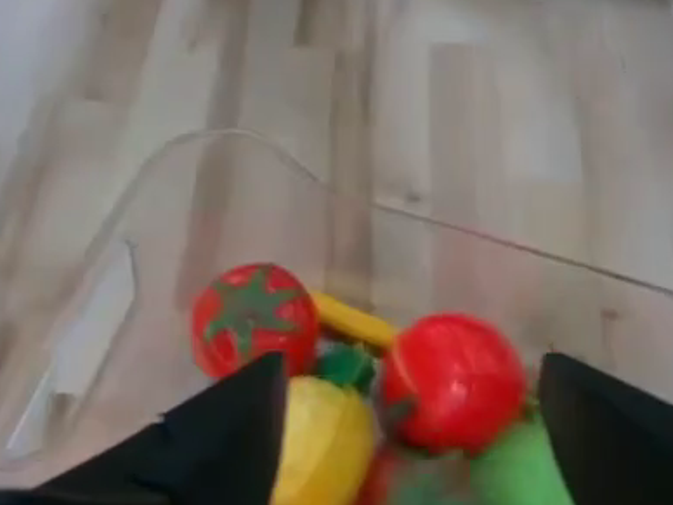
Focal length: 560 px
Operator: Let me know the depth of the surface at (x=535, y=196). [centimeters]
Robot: Roughly 32 centimeters.
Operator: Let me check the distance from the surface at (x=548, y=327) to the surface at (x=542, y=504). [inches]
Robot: The distance is about 4 inches.
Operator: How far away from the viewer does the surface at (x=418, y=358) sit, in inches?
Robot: Its depth is about 9 inches.
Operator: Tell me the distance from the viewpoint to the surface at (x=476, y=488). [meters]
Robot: The surface at (x=476, y=488) sits about 0.21 meters away.
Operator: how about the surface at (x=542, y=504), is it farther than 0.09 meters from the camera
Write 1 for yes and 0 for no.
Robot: 1
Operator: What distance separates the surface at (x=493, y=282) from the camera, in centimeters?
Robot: Somewhere near 30 centimeters.
